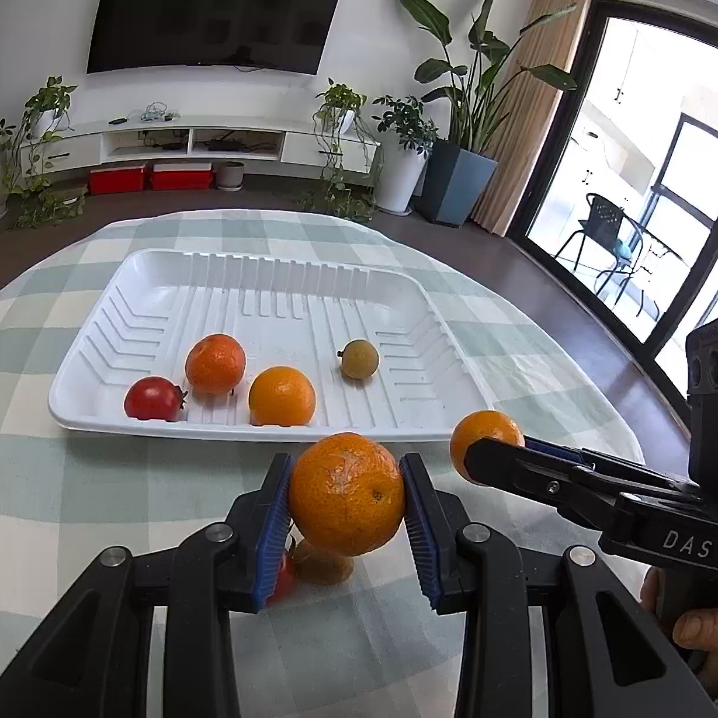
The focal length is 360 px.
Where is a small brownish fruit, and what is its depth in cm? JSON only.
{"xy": [359, 359], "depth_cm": 25.3}
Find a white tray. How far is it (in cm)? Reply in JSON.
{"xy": [83, 408], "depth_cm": 17.5}
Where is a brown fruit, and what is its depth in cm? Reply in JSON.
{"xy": [323, 565], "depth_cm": 14.8}
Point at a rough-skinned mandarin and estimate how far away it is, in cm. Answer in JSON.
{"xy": [343, 524], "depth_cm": 9.6}
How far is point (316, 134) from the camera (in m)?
1.622
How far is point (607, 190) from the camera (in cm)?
212.0
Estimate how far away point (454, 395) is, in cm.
26.0
